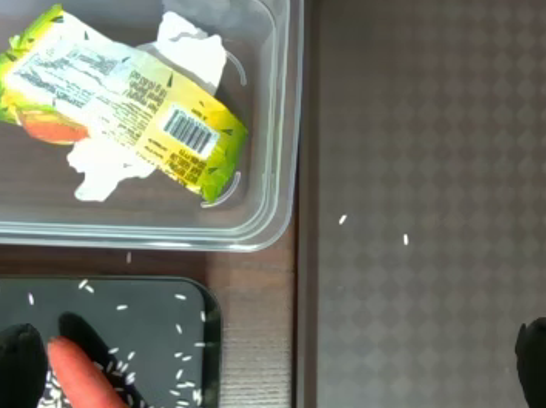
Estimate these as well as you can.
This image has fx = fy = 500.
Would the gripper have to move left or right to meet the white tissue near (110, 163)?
Left

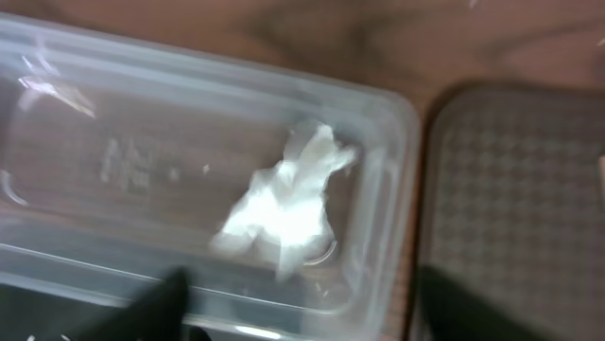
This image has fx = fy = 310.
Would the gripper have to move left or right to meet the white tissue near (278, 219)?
Left

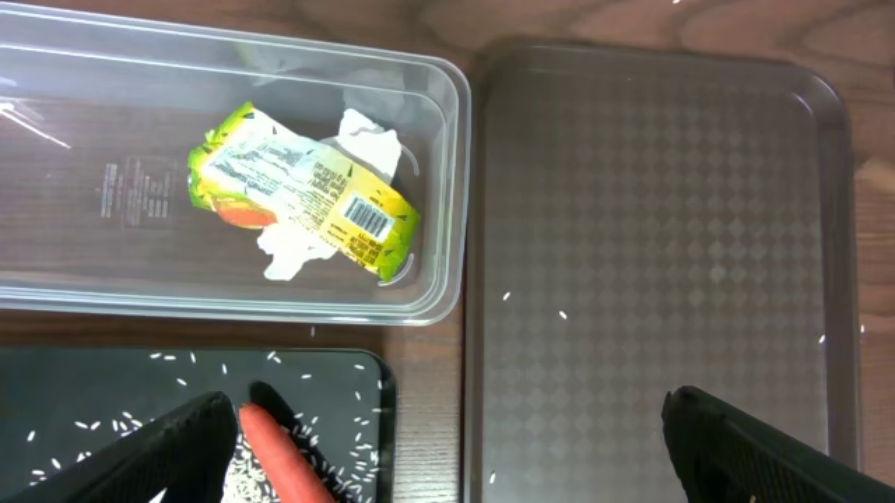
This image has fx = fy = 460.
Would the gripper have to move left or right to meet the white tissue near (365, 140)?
Left

